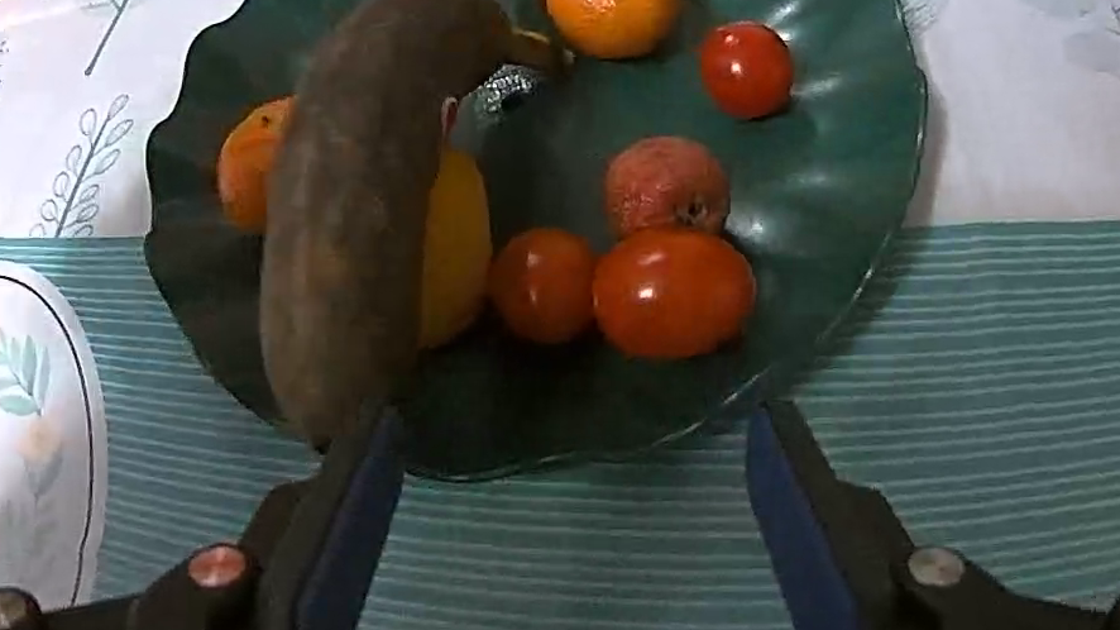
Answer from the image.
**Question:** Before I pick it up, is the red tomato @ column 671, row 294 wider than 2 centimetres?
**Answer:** Yes

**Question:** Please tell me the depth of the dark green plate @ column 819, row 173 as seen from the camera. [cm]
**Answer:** 20.6 centimetres

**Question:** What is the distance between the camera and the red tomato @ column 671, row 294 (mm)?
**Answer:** 167 millimetres

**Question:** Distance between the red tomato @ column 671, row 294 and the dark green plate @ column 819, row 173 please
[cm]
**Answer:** 6.7 centimetres

